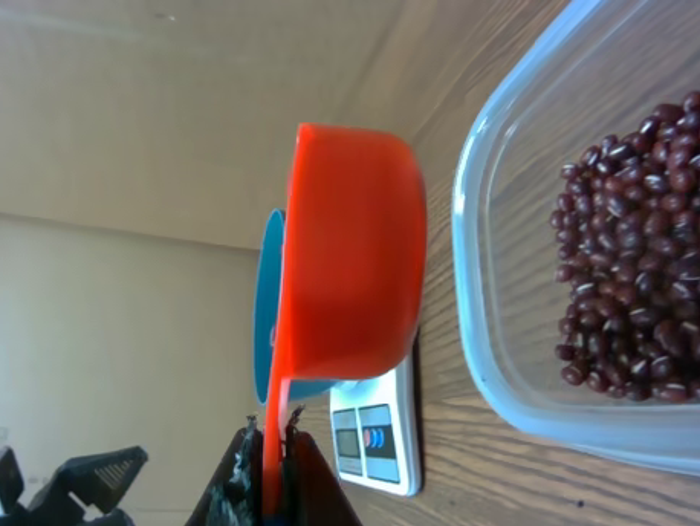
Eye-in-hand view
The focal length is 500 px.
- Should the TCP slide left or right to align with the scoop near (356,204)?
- right
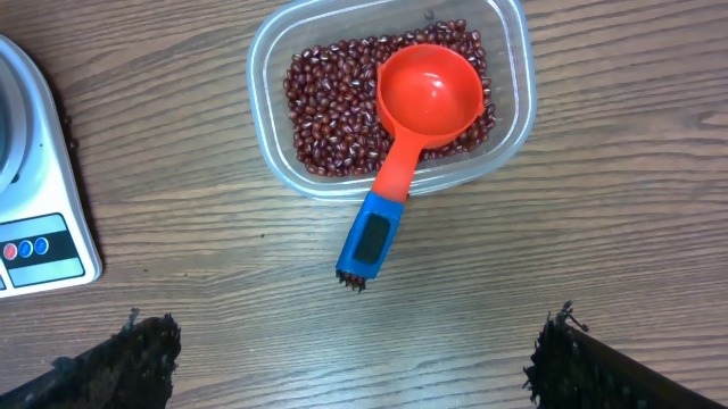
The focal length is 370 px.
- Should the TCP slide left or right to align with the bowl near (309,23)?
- left
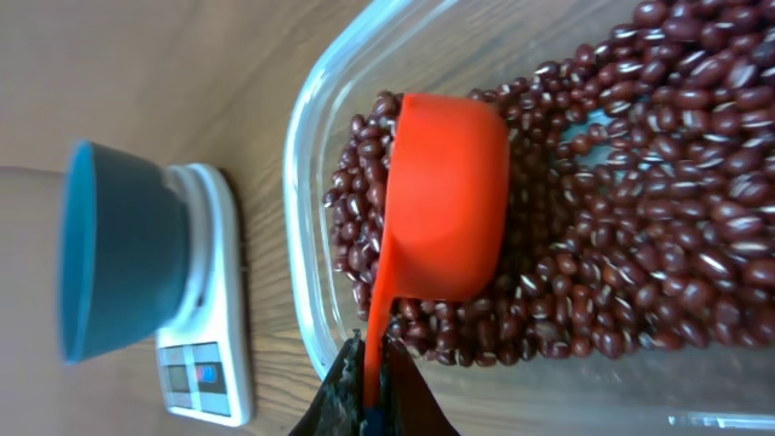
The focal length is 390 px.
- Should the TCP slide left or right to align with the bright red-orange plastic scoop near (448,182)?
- right
